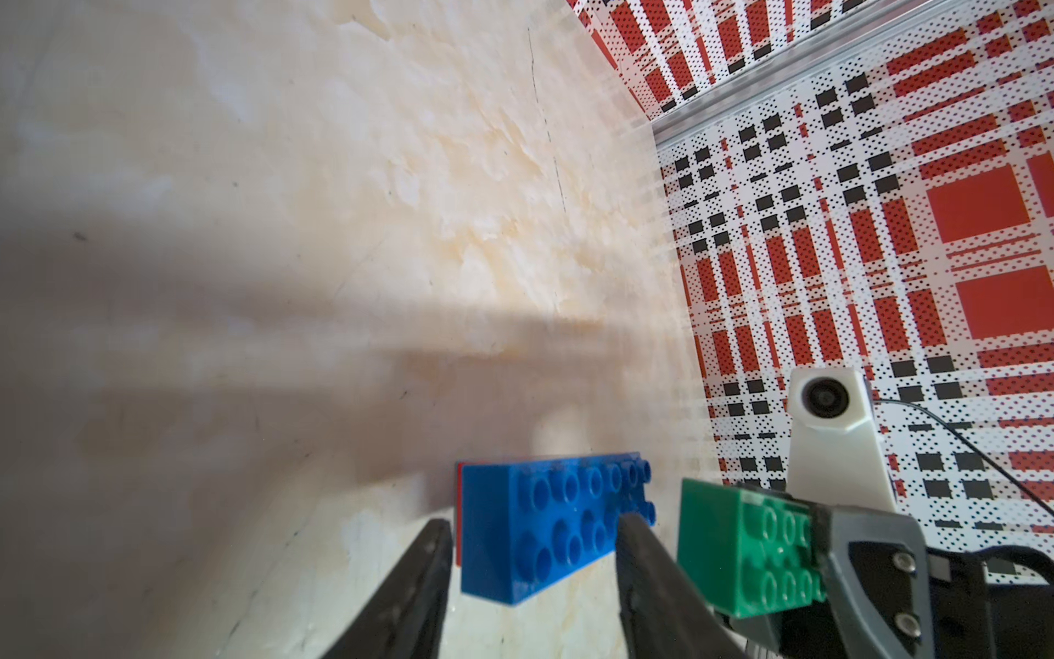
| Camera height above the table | 12.8 centimetres |
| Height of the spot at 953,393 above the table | 26.3 centimetres |
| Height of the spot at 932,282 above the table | 27.2 centimetres |
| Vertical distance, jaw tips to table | 6.3 centimetres |
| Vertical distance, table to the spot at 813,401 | 12.6 centimetres |
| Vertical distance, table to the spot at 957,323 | 28.3 centimetres |
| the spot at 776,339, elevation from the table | 9.6 centimetres |
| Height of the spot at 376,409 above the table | 0.0 centimetres |
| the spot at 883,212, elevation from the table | 24.7 centimetres |
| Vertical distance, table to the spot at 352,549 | 0.0 centimetres |
